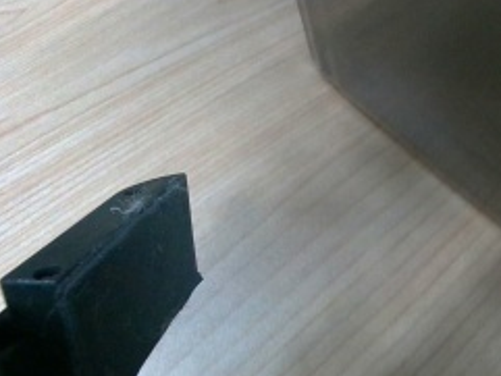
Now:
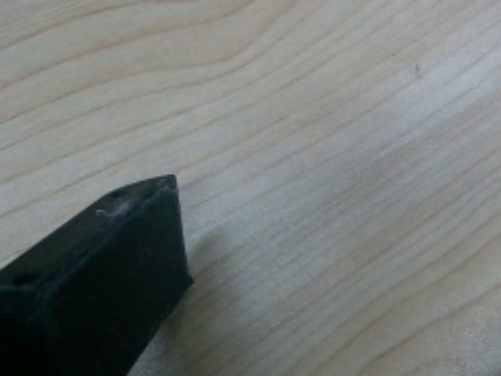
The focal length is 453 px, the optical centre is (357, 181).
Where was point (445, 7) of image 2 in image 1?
out of view
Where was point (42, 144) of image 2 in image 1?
out of view
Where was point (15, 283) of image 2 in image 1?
on the gripper
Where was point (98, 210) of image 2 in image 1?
on the gripper
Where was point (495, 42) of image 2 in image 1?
out of view
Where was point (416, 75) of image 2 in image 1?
out of view
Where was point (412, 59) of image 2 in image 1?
out of view
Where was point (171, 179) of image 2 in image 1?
on the gripper
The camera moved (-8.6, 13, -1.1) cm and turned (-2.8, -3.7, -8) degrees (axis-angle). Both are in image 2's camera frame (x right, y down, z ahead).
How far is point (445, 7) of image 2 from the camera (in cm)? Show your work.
Same point in image 1: out of view, so can't triangulate
Depth ~ 12.9 cm
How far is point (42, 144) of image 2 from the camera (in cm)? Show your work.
Same point in image 1: out of view, so can't triangulate
Depth ~ 11.0 cm
